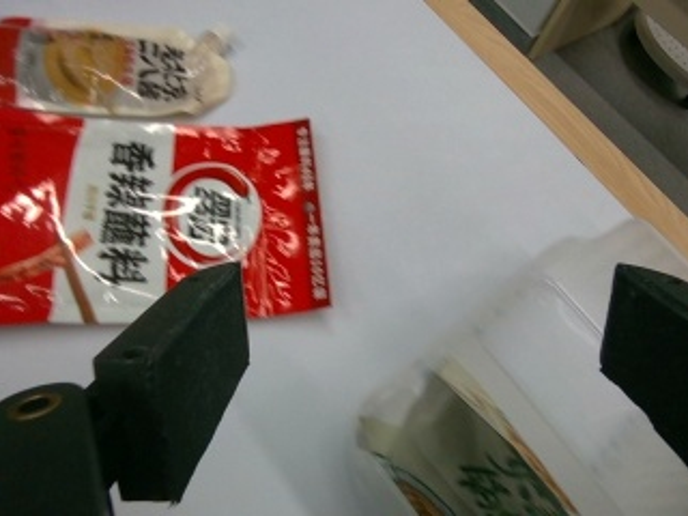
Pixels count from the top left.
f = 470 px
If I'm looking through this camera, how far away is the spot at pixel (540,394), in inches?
Depth: 12.4in.
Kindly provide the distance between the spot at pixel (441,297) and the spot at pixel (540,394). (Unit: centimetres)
~9.6cm
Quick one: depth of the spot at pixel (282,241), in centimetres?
About 32.3cm from the camera.
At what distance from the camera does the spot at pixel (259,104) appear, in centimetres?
I'd estimate 38.6cm.
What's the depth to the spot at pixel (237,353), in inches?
3.6in or so.
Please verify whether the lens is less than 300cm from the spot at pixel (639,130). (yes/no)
yes
